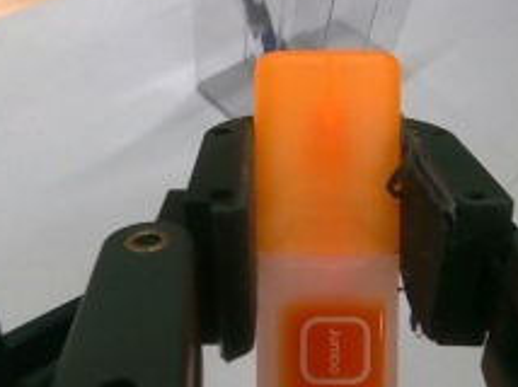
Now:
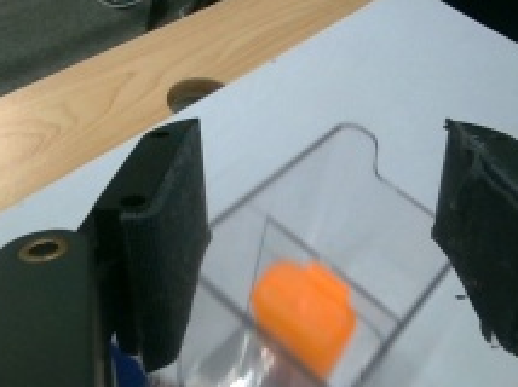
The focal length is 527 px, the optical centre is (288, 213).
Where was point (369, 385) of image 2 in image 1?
hidden
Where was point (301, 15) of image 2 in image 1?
out of view
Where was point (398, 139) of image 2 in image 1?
out of view
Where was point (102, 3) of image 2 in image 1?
out of view
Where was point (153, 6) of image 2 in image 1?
out of view
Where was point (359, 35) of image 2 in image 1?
out of view
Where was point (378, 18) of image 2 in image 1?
out of view
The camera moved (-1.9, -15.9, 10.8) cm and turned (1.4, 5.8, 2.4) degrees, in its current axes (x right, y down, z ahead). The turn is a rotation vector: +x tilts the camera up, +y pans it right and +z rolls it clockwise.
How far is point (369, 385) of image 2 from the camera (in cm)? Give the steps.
In image 1: hidden, so can't triangulate
Depth by eye: about 23.7 cm
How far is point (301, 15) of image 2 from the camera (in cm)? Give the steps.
In image 1: out of view, so can't triangulate
Depth by eye: about 46.5 cm
